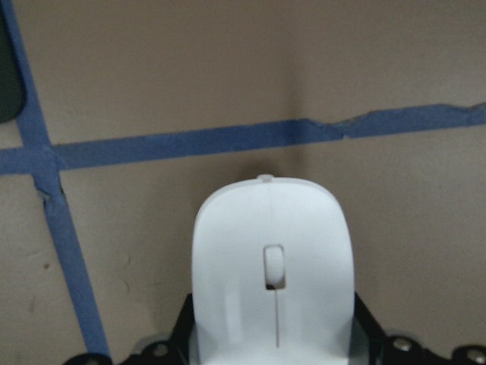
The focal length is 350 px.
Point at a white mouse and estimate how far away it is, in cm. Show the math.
Pixel: (274, 275)
Edge pixels: (192, 269), (352, 269)
Apparent span = 352 - 192 = 160 px
True span ≈ 5.8 cm
Depth = focal length · true span / apparent span = 350 · 5.8 / 160 = 12.7 cm
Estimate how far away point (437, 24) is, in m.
0.127
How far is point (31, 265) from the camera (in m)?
0.148
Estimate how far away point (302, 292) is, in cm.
12.7
